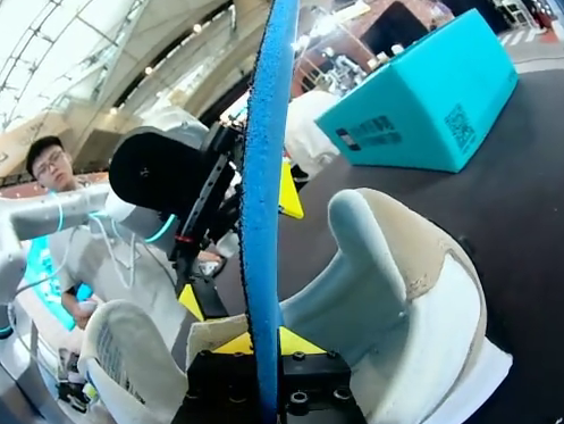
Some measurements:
Prompt: Out of pixel x=292, y=110 and pixel x=136, y=367, which is closer in?
Response: That's pixel x=136, y=367.

Prompt: Is pixel x=428, y=188 at a shallower depth than pixel x=163, y=322? Reply YES or NO.
Response: YES.

Prompt: Is the gap between the camera and pixel x=161, y=287 smaller than 30 cm? Reply YES or NO.
Response: NO.

Prompt: Compute the depth of pixel x=321, y=194 in camera coordinates.
Response: It's about 57.2 cm away.

Prompt: Q: distance between pixel x=321, y=194 and pixel x=217, y=358?
Response: 52.2 cm or so.

Prompt: Give the 3D distance separating pixel x=136, y=367 and pixel x=292, y=110.
Response: My estimate is 112.2 cm.

Prompt: Tell me if pixel x=217, y=358 is nearer to the camera than 4.3 cm. Reply YES or NO.
Response: NO.

Prompt: How far are pixel x=428, y=188 and pixel x=163, y=322 from each other?
Response: 82.4 cm

